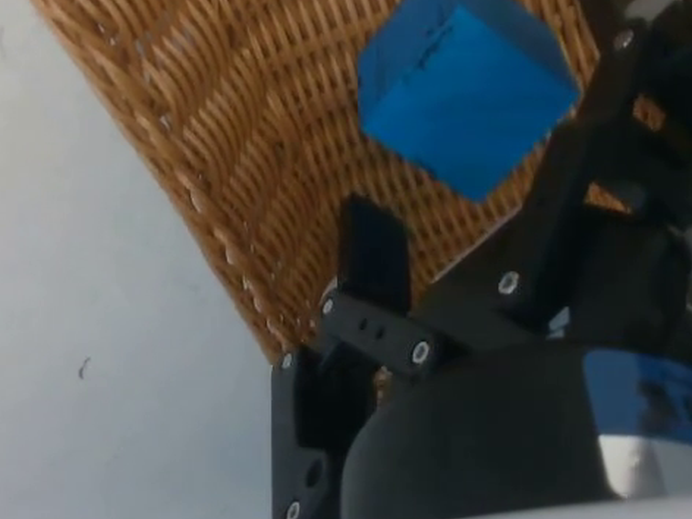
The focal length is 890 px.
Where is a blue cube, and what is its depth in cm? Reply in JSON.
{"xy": [465, 76], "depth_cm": 26.8}
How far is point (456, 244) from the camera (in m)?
0.37
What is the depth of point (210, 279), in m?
0.41
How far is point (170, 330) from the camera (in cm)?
42.5
